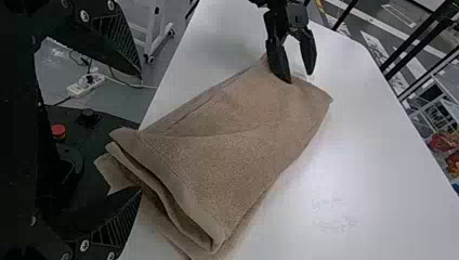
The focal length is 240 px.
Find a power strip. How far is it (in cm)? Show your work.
Location: (91, 80)
Edges: (69, 95), (99, 75)
Span in the image = √((99 - 69)² + (95 - 75)²) = 36 px
True span ≈ 18.8 cm
Depth = focal length × true span / span in the image = 240 × 18.8 / 36 = 125.3 cm
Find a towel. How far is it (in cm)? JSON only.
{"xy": [206, 159], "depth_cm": 25.6}
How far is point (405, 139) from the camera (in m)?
0.529
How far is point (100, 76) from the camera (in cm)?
130.4
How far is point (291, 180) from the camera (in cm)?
33.7
